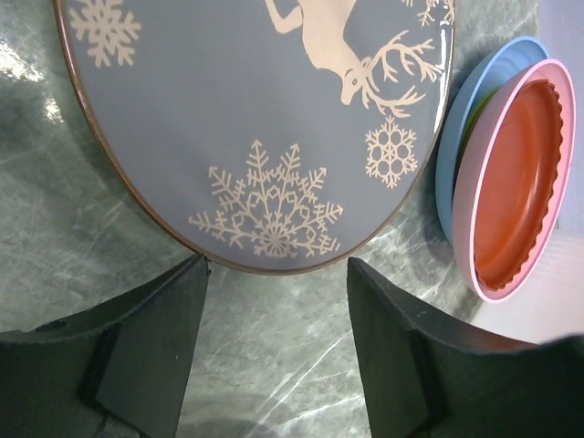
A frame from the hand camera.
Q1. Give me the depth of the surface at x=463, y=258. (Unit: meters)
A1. 0.262 metres.

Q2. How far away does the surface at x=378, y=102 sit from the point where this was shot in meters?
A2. 0.210 metres.

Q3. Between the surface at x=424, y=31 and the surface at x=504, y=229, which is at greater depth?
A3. The surface at x=504, y=229.

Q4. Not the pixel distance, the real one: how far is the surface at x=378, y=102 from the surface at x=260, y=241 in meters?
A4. 0.110 metres.

